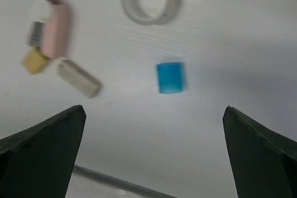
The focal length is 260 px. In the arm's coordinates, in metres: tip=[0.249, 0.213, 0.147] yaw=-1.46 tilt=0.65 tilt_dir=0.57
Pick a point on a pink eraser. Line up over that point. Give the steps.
Pink eraser: at (57, 27)
Where the gripper would land: (199, 62)
Error right in the image ≈ -0.152 m
Error up in the image ≈ 0.033 m
Image right, in the arm's axes = (cos(yaw), sin(yaw)) = (cos(-1.46), sin(-1.46)) = (0.111, -0.994)
Image up, in the arm's axes = (-sin(yaw), cos(yaw)) = (0.994, 0.111)
Move = error right × image right + error up × image up = -0.152 × (0.111, -0.994) + 0.033 × (0.994, 0.111) = (0.016, 0.155) m
Goal = tip + move = (0.249, 0.213) + (0.016, 0.155) = (0.265, 0.368) m
Distance to move = √(0.016² + 0.155²) = 0.156 m
Lined up to begin with (within 0.02 m)? 0.156 ≥ 0.02, so no
